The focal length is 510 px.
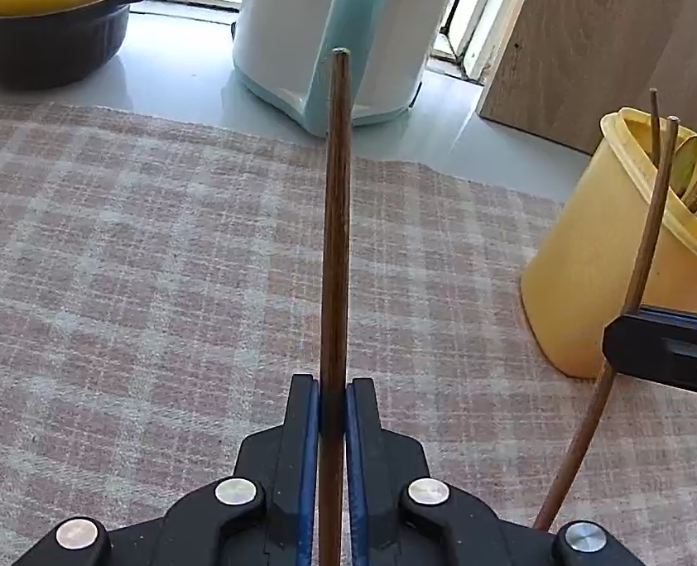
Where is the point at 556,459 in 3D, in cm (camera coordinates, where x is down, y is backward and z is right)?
(10.2, -26.3, 12.0)

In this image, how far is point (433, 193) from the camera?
1.238 ft

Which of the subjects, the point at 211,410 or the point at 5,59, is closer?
the point at 211,410

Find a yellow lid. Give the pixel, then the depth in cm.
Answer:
(50, 6), 28.7 cm

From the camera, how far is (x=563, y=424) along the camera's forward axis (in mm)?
279

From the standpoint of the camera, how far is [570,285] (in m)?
0.280

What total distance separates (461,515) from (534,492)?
0.207 m

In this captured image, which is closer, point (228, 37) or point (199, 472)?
point (199, 472)

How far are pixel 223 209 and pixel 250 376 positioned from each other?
4.55 inches

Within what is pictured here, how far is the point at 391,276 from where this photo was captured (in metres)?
0.314

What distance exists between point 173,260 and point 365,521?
232mm

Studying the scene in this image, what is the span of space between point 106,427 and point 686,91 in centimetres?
61.9

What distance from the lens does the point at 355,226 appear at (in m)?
0.333

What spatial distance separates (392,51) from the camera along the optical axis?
0.350 meters

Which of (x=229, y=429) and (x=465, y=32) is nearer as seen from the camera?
(x=229, y=429)

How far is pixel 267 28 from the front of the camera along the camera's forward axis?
347 millimetres

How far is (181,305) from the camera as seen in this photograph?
0.261m

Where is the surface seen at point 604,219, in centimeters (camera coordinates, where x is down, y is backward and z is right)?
(-3.3, -24.9, 13.8)
